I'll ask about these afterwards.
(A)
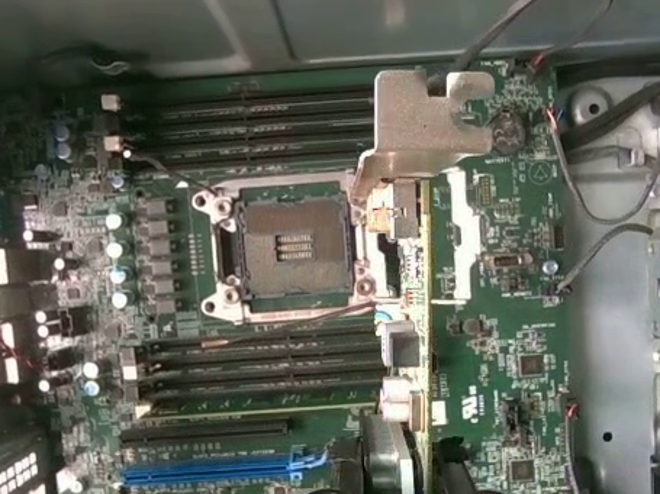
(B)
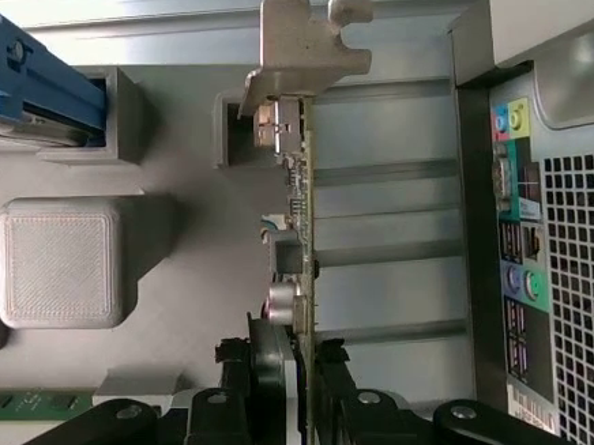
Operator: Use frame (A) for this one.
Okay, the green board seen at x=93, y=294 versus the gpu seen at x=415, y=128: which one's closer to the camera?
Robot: gpu
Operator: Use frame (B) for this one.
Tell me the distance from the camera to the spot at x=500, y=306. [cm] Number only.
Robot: 25.7
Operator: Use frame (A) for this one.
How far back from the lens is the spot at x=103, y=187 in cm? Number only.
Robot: 30.9
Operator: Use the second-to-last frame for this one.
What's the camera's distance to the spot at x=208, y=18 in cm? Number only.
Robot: 24.3
